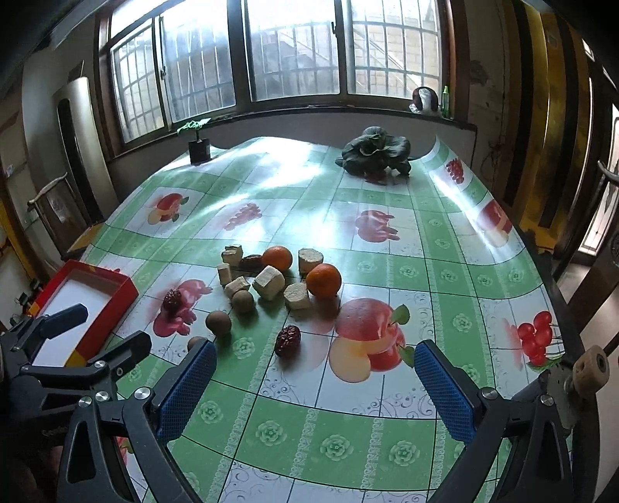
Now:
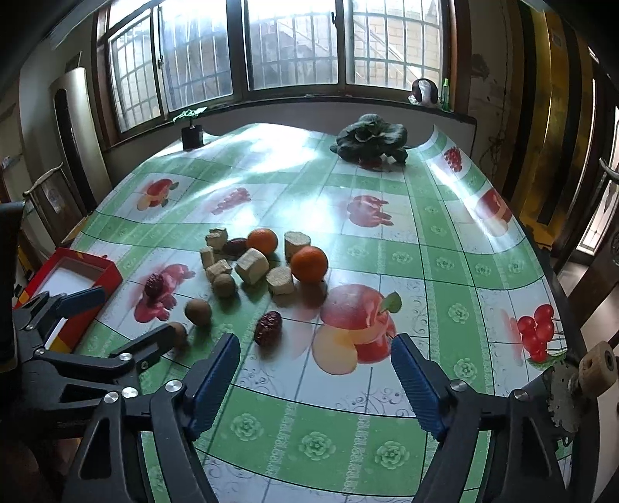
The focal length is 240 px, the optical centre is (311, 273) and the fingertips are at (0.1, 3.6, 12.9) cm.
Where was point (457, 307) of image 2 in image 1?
[461, 317]
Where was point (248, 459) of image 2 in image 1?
[273, 462]
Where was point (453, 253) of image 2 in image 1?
[457, 265]
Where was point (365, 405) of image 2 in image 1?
[379, 409]
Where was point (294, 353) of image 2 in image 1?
[313, 364]
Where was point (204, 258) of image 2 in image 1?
[222, 275]
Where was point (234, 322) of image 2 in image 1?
[254, 336]
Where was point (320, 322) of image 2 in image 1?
[336, 335]
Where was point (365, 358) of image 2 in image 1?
[377, 366]
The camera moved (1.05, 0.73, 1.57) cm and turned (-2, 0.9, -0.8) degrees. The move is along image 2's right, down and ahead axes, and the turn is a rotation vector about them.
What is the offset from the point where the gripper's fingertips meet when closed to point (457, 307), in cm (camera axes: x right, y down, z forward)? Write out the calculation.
Match in image 1: (461, 317)
Lens distortion: too large to triangulate
Estimated depth ≈ 19.7 cm
Right of the camera ≈ 14.0 cm
Down from the camera ≈ 3.2 cm
Offset = (right, down, depth) - fingertips = (14.0, 3.2, 19.7) - (0.1, 3.6, 12.9) = (13.9, -0.4, 6.8) cm
If I closed now, would that point be between the fingertips? no
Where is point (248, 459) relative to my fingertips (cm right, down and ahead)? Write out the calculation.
Match in image 1: (273, 462)
Lens distortion: too large to triangulate
Estimated depth ≈ 11.9 cm
Right of the camera ≈ -4.1 cm
Down from the camera ≈ 12.3 cm
Offset = (right, down, depth) - fingertips = (-4.1, 12.3, 11.9) - (0.1, 3.6, 12.9) = (-4.2, 8.7, -1.0) cm
If I closed now, would that point be between the fingertips? no
